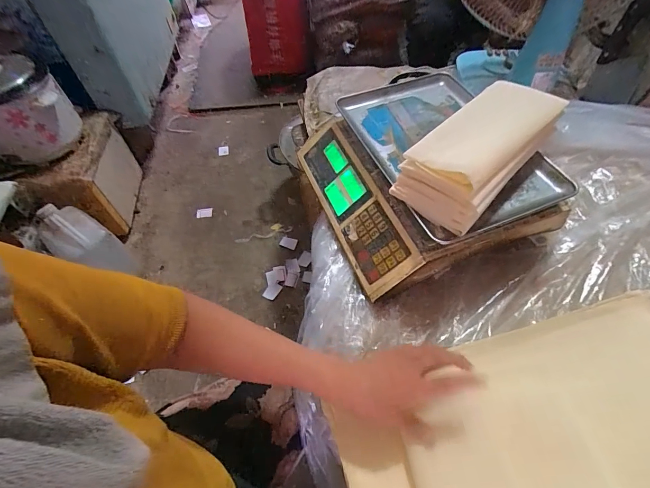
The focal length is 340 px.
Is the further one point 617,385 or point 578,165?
point 578,165

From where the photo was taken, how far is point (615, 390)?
0.417 m

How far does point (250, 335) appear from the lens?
0.369 meters

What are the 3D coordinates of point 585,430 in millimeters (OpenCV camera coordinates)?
(299, 213, 395)

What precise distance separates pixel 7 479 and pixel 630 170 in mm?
879

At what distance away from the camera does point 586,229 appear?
1.839ft

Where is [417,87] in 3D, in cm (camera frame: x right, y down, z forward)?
(16.8, -28.6, 63.2)

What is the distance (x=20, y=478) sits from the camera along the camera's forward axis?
0.156 metres

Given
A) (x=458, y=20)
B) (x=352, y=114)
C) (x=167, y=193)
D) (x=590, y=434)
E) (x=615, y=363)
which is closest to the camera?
(x=590, y=434)

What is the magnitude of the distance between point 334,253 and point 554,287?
33.6 centimetres

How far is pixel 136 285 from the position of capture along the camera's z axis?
32.0 centimetres

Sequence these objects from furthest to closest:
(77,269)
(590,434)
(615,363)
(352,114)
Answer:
(352,114), (615,363), (590,434), (77,269)

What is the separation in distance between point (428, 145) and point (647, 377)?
15.48 inches

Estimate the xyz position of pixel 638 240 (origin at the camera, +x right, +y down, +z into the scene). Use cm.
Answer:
(49.7, -0.5, 54.7)

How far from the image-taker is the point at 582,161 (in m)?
0.645

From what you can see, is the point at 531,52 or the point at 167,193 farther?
the point at 167,193

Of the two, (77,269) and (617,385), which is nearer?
(77,269)

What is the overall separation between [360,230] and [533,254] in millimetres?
279

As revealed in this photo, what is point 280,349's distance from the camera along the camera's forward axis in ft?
1.228

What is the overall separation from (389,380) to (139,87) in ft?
3.987

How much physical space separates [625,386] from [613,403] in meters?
0.029

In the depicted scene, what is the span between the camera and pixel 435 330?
48.5 cm

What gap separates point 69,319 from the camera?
239mm
